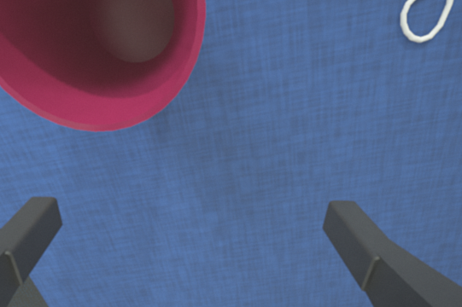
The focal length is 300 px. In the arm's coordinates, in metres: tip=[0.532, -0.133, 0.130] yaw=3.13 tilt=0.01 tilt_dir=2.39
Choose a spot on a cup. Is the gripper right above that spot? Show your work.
Cup: pixel (85, 44)
Where the gripper would land: (191, 110)
Offset right in the image ≈ -0.069 m
Offset up in the image ≈ 0.048 m
Image right, in the arm's axes = (cos(yaw), sin(yaw)) = (cos(3.13), sin(3.13)) = (-1.000, 0.012)
Image up, in the arm's axes = (-sin(yaw), cos(yaw)) = (-0.012, -1.000)
Move = offset right × image right + offset up × image up = -0.069 × (-1.000, 0.012) + 0.048 × (-0.012, -1.000) = (0.068, -0.049) m
New position = tip + move = (0.532, -0.133) + (0.068, -0.049) = (0.600, -0.182) m
Distance to move = √(0.068² + (-0.049)²) = 0.084 m
Lined up (within 0.02 m)? 0.084 ≥ 0.02, so no
